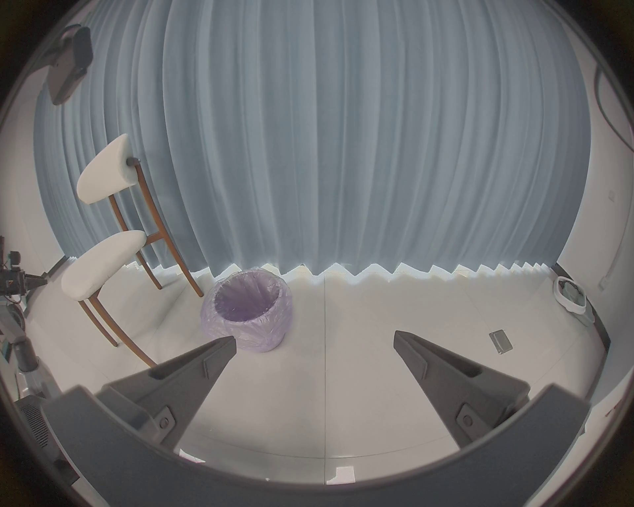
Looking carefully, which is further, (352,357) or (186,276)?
(186,276)

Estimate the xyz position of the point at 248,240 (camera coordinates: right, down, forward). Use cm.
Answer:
(-32.7, -6.2, 79.3)

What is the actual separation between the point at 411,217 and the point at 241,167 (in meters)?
0.75

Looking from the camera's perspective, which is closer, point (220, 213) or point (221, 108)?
point (221, 108)

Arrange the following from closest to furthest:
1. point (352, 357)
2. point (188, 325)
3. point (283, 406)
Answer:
point (283, 406), point (352, 357), point (188, 325)

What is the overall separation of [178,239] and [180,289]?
0.29 metres

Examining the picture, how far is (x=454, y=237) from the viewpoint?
0.71 metres

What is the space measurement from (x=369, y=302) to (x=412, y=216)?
0.42m

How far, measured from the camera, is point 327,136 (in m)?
0.51

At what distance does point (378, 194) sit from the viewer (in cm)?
61.5

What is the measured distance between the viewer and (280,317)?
45.6 centimetres

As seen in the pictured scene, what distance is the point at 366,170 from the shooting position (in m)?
0.56

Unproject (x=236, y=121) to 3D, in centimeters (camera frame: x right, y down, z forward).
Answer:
(-30.8, -50.9, 52.2)

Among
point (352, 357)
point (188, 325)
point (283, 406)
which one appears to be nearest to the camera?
point (283, 406)

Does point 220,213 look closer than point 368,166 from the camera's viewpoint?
No

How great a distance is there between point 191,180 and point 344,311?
0.85 metres

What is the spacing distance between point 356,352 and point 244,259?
65.8 cm

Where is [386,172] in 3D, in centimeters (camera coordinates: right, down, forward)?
(26.5, -30.2, 57.2)

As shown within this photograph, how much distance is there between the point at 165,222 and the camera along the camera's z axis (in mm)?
697

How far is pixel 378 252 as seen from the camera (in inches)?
31.86

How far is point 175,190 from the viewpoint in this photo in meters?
0.62

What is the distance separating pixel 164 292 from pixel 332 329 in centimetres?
95.9

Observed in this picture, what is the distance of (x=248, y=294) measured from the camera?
0.57 metres
